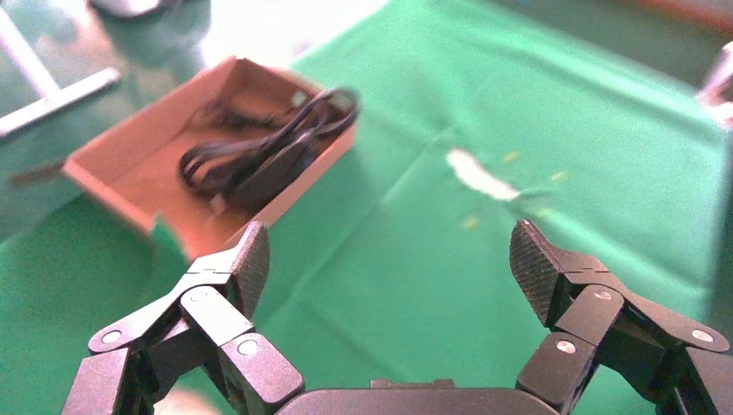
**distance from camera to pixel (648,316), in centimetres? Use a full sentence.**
The distance from the camera to pixel (648,316) is 9.8 cm.

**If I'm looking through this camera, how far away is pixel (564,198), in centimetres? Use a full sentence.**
From the lens, pixel (564,198) is about 46.0 cm away.

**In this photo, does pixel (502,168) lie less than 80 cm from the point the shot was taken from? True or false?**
True

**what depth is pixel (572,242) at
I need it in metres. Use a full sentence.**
From where the picture was taken, pixel (572,242) is about 0.425 m away.

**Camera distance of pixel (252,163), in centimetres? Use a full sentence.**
The distance from the camera to pixel (252,163) is 40.5 cm.

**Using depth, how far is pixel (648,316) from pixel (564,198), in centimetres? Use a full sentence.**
The straight-line distance between pixel (648,316) and pixel (564,198) is 40.2 cm.

